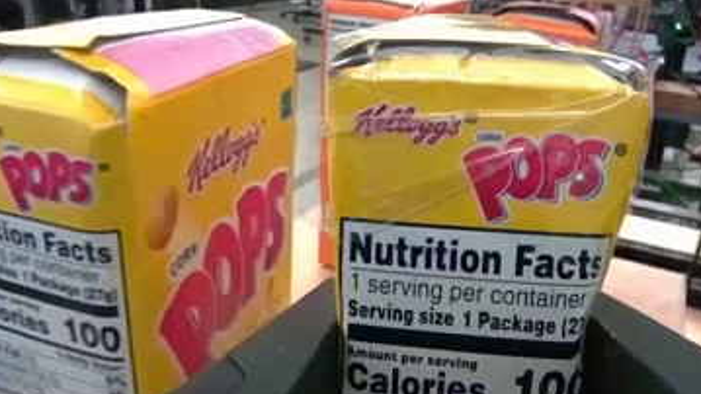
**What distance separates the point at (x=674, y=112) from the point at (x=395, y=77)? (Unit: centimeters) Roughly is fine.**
157

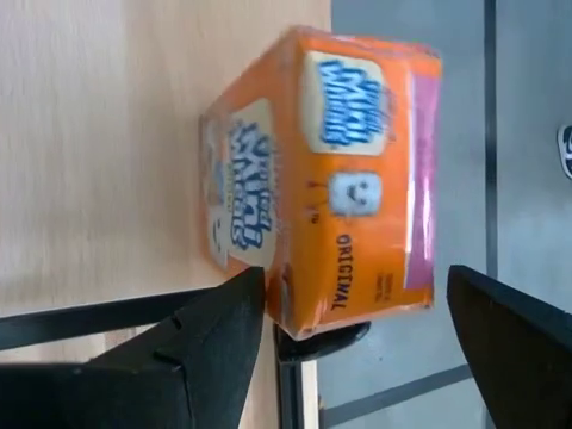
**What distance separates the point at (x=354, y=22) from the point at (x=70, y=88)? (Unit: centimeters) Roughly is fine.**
137

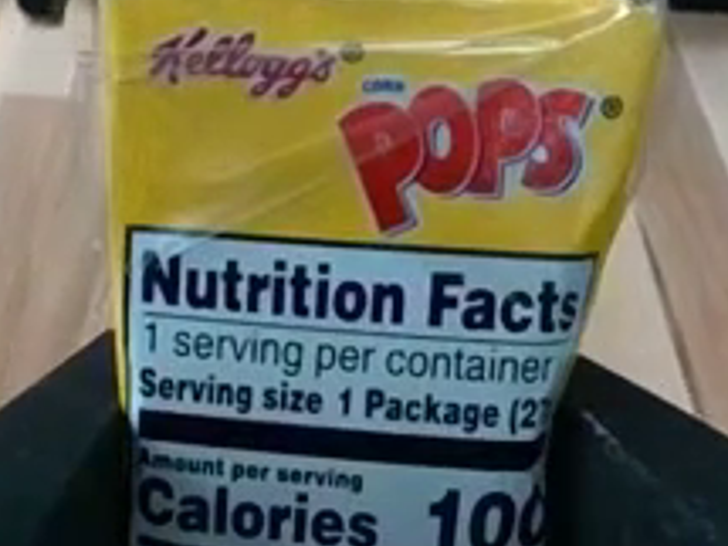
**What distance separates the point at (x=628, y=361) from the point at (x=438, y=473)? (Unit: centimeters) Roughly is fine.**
32

